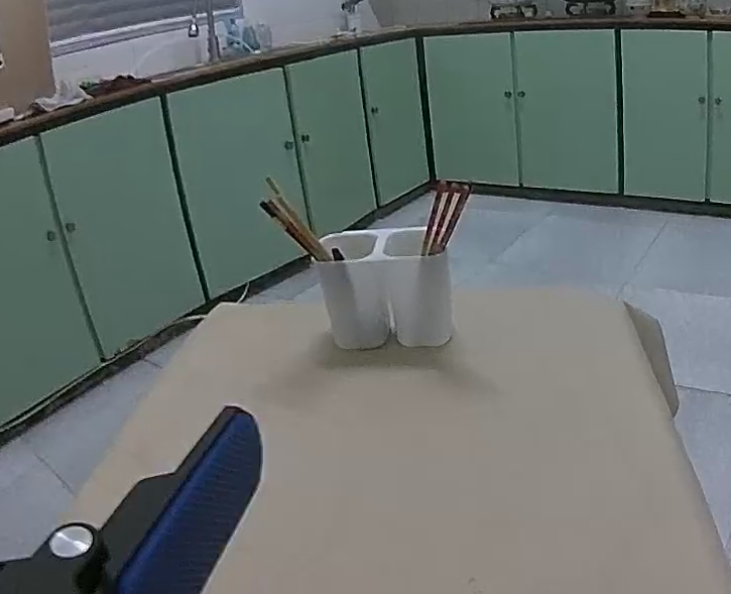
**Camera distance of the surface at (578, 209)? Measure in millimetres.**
Close to 2474 millimetres.

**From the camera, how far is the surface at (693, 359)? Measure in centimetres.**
It's 139.4 centimetres away.

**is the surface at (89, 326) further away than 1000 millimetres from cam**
Yep

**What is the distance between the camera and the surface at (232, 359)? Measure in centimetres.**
77.0 centimetres.

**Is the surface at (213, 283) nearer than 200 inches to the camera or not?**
Yep

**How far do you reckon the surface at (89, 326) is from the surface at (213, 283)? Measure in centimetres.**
48.1 centimetres

